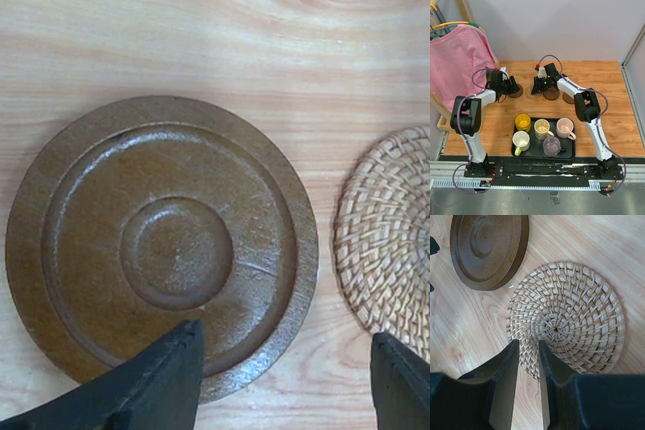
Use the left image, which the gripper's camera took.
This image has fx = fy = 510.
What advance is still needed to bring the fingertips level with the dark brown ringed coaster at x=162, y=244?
About 4.2 cm.
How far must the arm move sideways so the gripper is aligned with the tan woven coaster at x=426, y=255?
It comes to 6.3 cm to the right.
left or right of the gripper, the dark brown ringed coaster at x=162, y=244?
Pretty sure it's left.
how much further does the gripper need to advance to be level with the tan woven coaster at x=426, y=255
The tan woven coaster at x=426, y=255: 7.6 cm.
